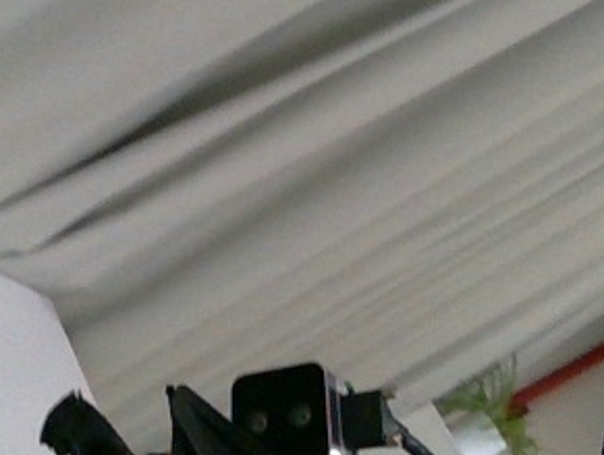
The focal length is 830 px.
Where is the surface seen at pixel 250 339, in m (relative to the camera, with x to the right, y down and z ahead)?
(-0.090, 0.189, 1.402)

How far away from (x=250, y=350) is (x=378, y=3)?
0.776 meters

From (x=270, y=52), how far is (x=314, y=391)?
22.53 inches

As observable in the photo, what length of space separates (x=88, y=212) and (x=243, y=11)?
0.311m

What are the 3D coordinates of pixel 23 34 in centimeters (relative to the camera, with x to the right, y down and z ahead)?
(-21.3, -14.8, 61.0)

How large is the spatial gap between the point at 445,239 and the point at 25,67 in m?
0.959

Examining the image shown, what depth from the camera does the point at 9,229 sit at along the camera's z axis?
84.5cm

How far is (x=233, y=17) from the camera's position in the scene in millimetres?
710

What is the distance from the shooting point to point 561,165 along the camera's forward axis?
1.464m

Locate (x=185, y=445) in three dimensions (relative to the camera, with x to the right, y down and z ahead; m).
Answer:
(-0.033, 0.061, 0.229)

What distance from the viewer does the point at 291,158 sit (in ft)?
3.137

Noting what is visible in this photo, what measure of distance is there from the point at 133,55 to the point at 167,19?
45 mm

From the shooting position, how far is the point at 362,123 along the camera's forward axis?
95.9 cm

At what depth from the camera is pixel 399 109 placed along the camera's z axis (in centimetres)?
105.6

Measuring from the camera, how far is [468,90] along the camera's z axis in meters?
1.080

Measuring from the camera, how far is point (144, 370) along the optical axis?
1274mm

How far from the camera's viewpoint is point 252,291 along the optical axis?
4.086 feet
